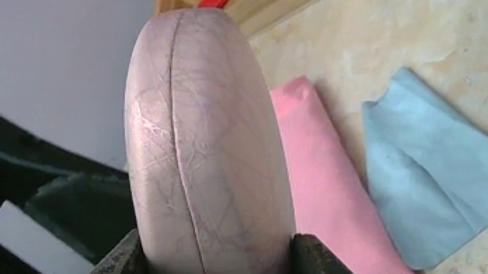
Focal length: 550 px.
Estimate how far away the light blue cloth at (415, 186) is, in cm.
36.9
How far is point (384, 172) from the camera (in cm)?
39.6
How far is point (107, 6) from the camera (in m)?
0.77
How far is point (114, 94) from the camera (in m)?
0.79
